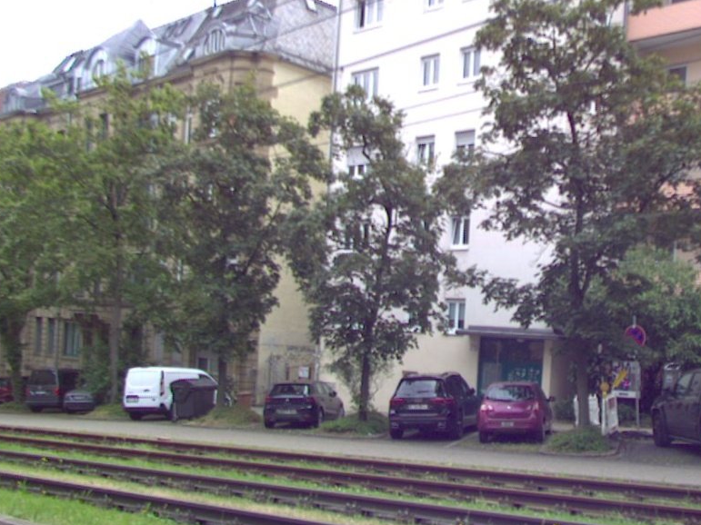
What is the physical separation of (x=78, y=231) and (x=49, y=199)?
101 inches

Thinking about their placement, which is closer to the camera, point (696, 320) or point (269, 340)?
point (696, 320)

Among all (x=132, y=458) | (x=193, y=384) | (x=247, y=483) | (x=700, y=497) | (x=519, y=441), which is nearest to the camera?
(x=700, y=497)

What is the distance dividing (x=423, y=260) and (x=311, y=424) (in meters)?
6.84

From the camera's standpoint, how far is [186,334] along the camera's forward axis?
116 feet

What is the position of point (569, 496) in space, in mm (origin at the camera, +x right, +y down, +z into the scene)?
(2306, 2390, 9204)

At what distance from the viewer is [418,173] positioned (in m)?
23.9

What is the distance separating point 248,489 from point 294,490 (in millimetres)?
793

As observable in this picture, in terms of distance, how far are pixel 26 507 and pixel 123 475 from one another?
2.84 metres

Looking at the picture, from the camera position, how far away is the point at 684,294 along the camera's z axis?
24.0m

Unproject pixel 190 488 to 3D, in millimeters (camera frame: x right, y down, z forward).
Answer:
(-1966, 2734, 11424)

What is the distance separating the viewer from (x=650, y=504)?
8.52m

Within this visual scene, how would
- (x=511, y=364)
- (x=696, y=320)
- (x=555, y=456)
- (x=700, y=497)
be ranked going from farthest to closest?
(x=511, y=364)
(x=696, y=320)
(x=555, y=456)
(x=700, y=497)

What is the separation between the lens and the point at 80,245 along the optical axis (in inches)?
1302

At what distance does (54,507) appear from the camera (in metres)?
9.78

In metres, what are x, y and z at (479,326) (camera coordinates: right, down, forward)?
(4.22, 2.02, 29.26)

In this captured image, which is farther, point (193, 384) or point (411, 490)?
point (193, 384)

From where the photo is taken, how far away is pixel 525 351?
101 feet

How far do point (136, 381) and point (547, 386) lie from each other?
47.5 ft

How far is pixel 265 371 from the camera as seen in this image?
3945 centimetres

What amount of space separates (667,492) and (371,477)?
3698mm

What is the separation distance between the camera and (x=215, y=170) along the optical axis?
2774 cm

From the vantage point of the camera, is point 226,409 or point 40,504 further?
point 226,409
